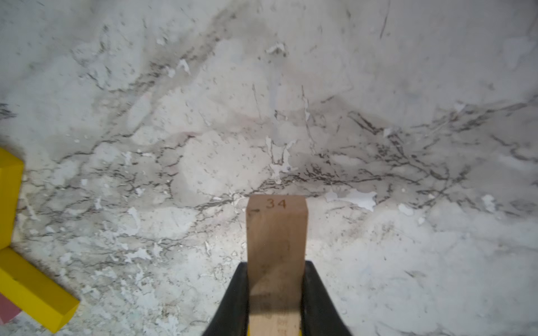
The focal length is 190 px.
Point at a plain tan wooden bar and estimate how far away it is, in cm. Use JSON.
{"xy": [277, 215], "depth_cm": 7.1}
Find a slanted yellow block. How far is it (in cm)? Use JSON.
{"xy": [51, 312], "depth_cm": 17.3}
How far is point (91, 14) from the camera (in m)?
0.124
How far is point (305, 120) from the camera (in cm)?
12.0
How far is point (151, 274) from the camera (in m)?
0.166
